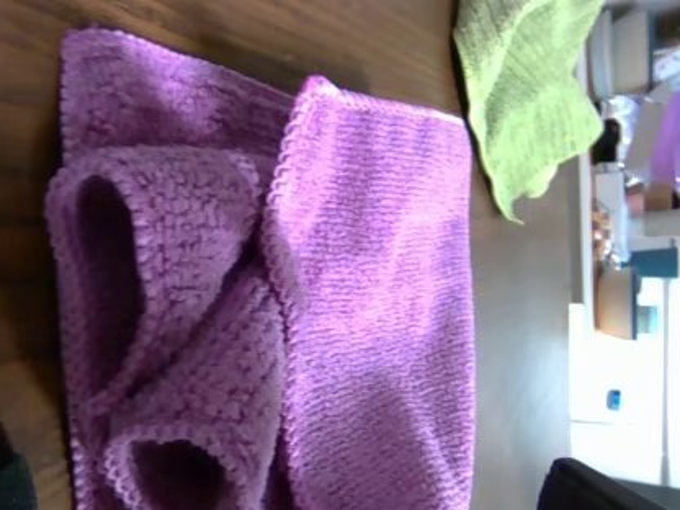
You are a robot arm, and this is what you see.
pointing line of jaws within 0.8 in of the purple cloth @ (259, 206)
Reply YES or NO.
NO.

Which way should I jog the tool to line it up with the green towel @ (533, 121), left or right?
Right, no doubt.

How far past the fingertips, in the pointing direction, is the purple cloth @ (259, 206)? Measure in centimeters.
The purple cloth @ (259, 206) is 4.2 cm ahead.

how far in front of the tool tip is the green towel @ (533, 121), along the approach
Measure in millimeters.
341 mm more.

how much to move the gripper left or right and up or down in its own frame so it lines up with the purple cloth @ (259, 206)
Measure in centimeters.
Move 0.4 cm left and 3.8 cm up.

